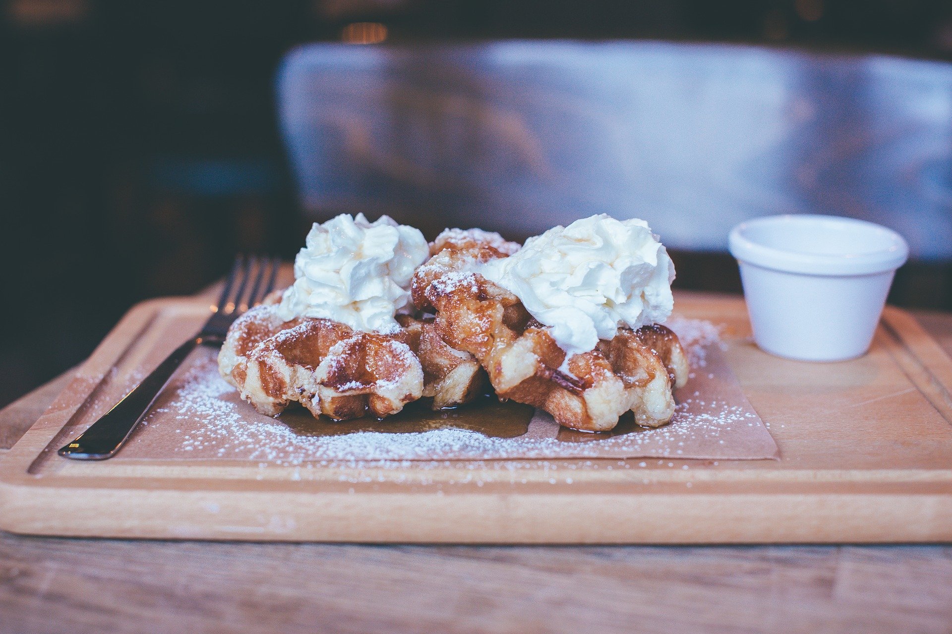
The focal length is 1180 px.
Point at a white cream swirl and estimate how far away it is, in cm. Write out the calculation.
Position in the image: (590, 279)
Opposite edges: (486, 277), (672, 277)
Apparent size = 672 - 486 = 186 px
Actual size ~ 6.8 cm
Distance = focal length * actual size / apparent size = 1180 * 6.8 / 186 = 43.1 cm
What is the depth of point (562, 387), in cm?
41.7
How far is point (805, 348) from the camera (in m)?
0.489
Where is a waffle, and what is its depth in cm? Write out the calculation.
Position in the image: (535, 349)
Opposite edges: (415, 273), (672, 413)
Apparent size = sqrt((672 - 415)**2 + (413 - 273)**2) = 293 px
Actual size ~ 10.5 cm
Distance = focal length * actual size / apparent size = 1180 * 10.5 / 293 = 42.3 cm
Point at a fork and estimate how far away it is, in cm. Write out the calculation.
Position in the image: (158, 379)
Opposite edges: (80, 459), (276, 258)
Apparent size = sqrt((276 - 80)**2 + (459 - 258)**2) = 281 px
Actual size ~ 10.8 cm
Distance = focal length * actual size / apparent size = 1180 * 10.8 / 281 = 45.4 cm
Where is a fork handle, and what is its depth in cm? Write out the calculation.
Position in the image: (126, 410)
Opposite edges: (74, 458), (200, 339)
Apparent size = sqrt((200 - 74)**2 + (458 - 339)**2) = 173 px
Actual size ~ 6.1 cm
Distance = focal length * actual size / apparent size = 1180 * 6.1 / 173 = 41.6 cm
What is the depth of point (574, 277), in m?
0.425
